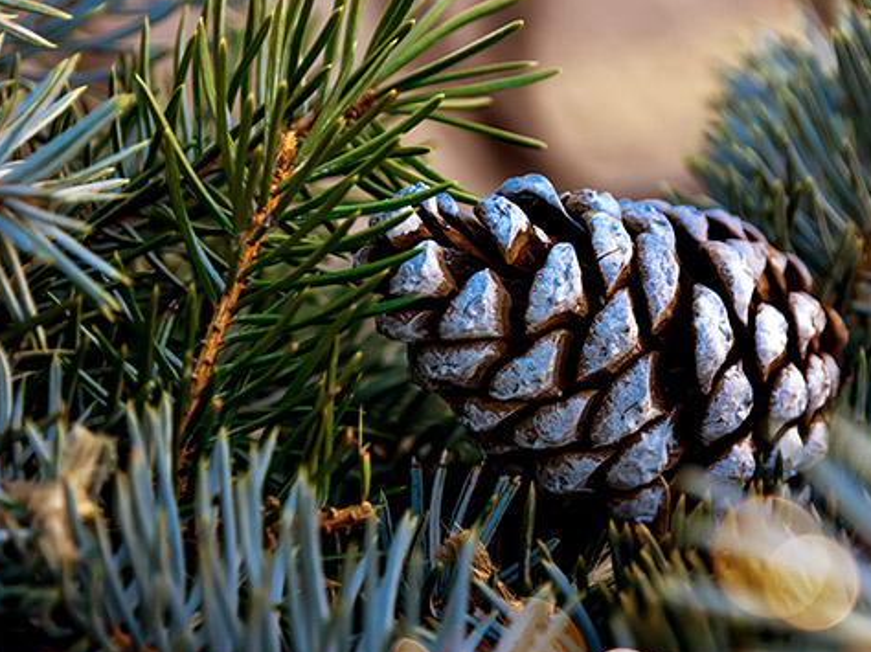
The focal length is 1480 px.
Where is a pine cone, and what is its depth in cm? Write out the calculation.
Pixel: (614, 337)
Edge pixels: (357, 259), (831, 399)
Size in the image = √((831 - 357)² + (399 - 259)²) = 494 px
True size ≈ 6.2 cm
Depth = focal length · true size / size in the image = 1480 · 6.2 / 494 = 18.6 cm
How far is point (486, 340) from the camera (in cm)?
17.9
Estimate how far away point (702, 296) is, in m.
0.189
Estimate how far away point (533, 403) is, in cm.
18.3
